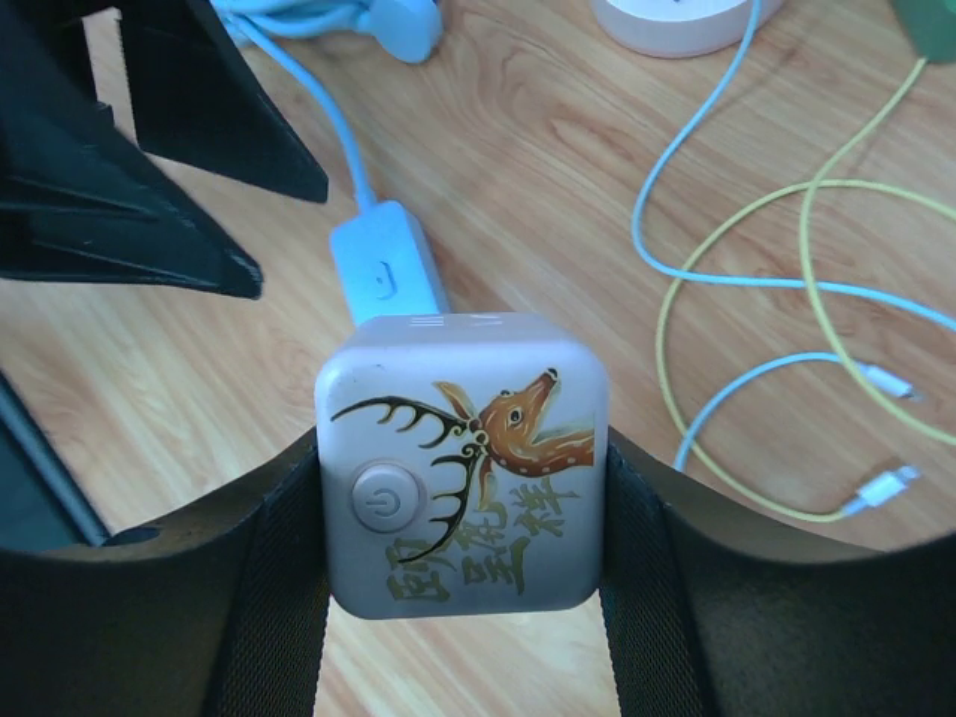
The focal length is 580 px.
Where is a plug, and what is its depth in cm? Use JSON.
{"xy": [383, 257], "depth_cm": 28.4}
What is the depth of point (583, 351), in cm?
10.9
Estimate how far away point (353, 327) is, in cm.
31.8
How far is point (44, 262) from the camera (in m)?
0.17
